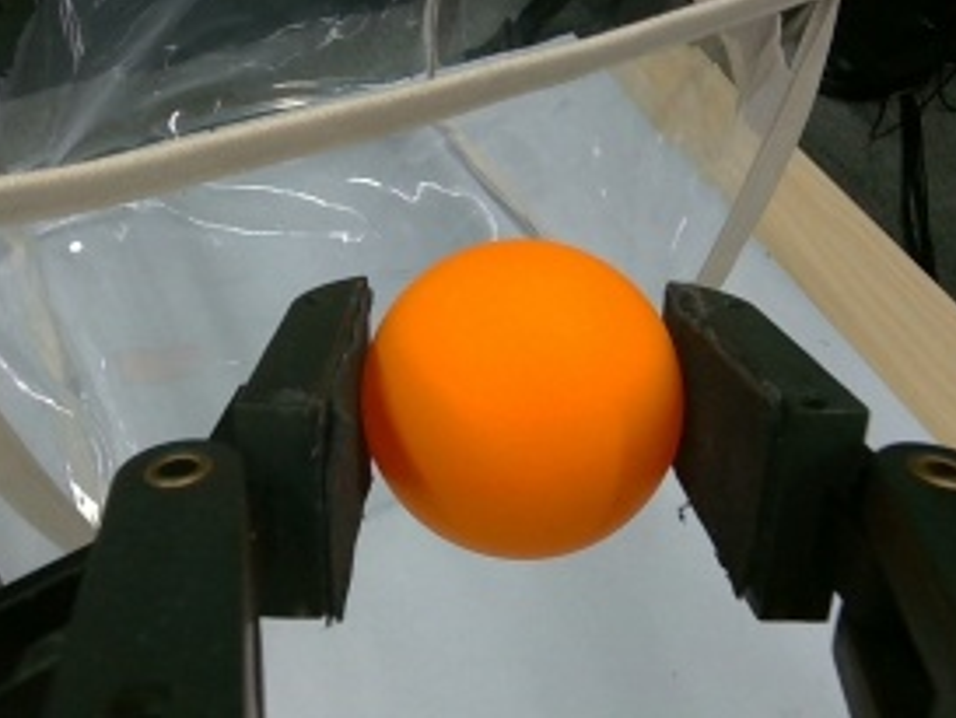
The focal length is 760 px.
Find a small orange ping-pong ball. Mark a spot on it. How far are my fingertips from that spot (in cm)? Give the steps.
Where the fingertips would meet: at (514, 341), depth ≈ 11.2 cm
Small orange ping-pong ball: at (520, 376), depth ≈ 8.3 cm
Forward = object depth − fingertip depth = 8.3 − 11.2 = -2.9 cm
Right of the fingertips ≈ -0.2 cm
Down from the fingertips ≈ 0.2 cm
Total distance = √(forward² + right² + down²) = √((-2.9)² + (-0.2)² + 0.2²) = 2.9 cm
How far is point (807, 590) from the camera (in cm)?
7.5
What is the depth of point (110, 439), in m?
0.322
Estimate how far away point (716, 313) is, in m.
0.091
